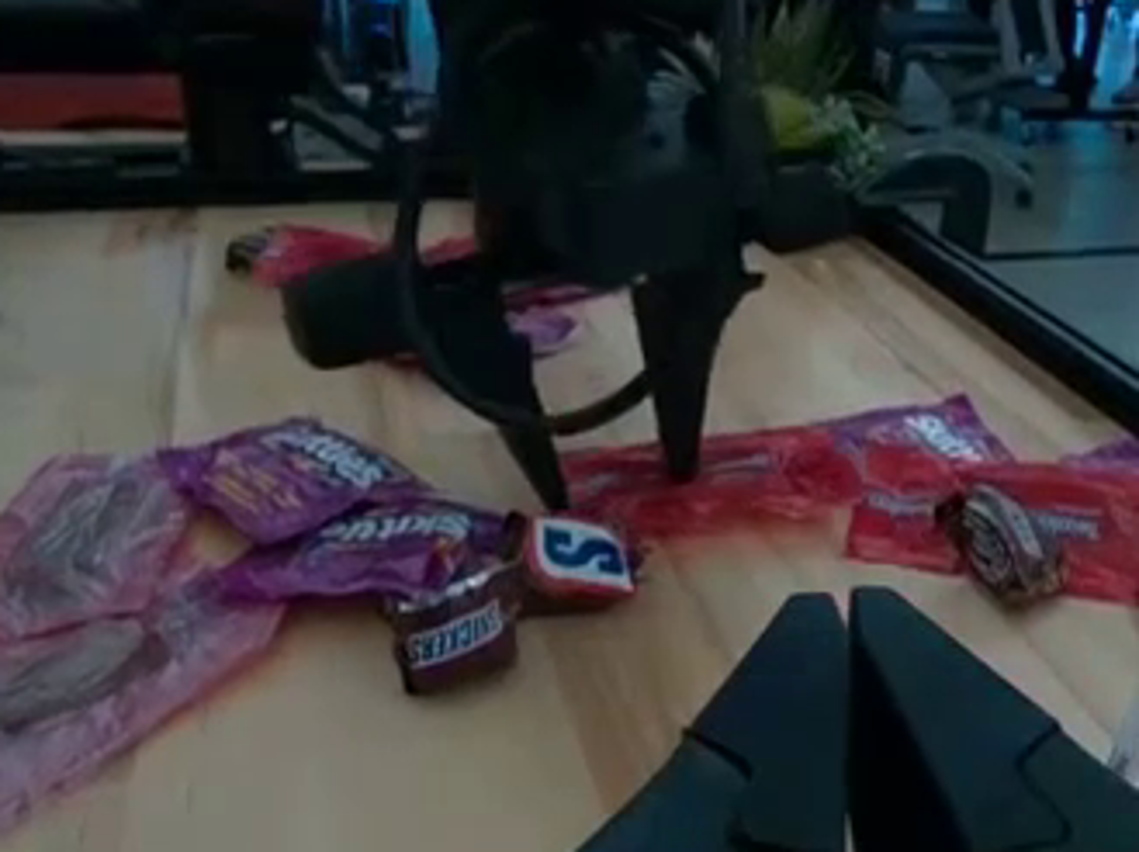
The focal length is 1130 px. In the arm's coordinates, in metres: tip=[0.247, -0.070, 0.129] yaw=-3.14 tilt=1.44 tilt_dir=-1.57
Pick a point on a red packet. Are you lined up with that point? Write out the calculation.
Red packet: pixel (784, 469)
Spot straight below the gripper: below the image
Error right in the image ≈ 0.025 m
Error up in the image ≈ 0.287 m
Image right, in the arm's axes = (cos(yaw), sin(yaw)) = (cos(-3.14), sin(-3.14)) = (-1.000, -0.002)
Image up, in the arm's axes = (-sin(yaw), cos(yaw)) = (0.002, -1.000)
Move = error right * image right + error up * image up = 0.025 * (-1.000, -0.002) + 0.287 * (0.002, -1.000) = (-0.024, -0.287) m
Target = tip + move = (0.247, -0.070) + (-0.024, -0.287) = (0.223, -0.357) m
Distance to move = sqrt((-0.024)^2 + (-0.287)^2) = 0.288 m
Lined up (within 0.02 m)? 0.288 >= 0.02, so no
